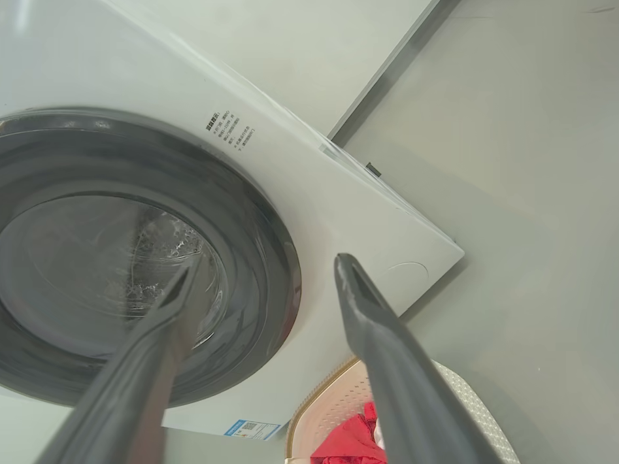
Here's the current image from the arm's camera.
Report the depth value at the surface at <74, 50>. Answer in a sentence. Seen from the camera, the surface at <74, 50> lies at a depth of 28.6 centimetres.
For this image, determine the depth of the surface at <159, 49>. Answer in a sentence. The range from the camera to the surface at <159, 49> is 30.6 centimetres.
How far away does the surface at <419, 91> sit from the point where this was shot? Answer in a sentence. The image puts the surface at <419, 91> at a depth of 88.6 centimetres.
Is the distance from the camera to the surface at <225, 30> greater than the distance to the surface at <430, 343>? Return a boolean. true
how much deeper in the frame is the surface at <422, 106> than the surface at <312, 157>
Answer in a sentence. The distance from the camera to the surface at <422, 106> exceeds that to the surface at <312, 157> by 45.3 centimetres.
